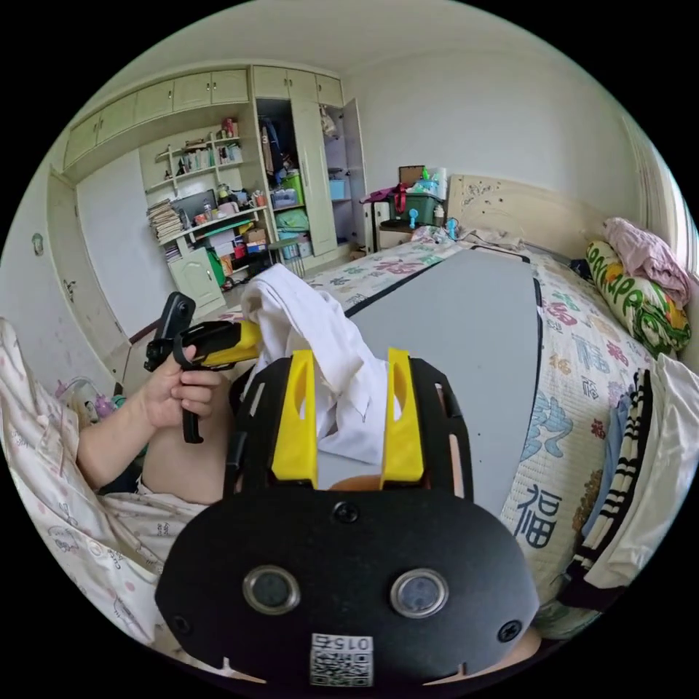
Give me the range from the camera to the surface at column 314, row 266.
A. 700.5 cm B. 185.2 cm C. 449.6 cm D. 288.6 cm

C

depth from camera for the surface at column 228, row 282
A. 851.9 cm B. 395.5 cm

B

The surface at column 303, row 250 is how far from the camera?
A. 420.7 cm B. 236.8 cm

A

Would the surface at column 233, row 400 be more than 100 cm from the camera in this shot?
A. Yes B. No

B

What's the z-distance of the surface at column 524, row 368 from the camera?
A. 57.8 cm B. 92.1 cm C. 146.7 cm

A

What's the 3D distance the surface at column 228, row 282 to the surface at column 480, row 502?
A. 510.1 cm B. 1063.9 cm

A

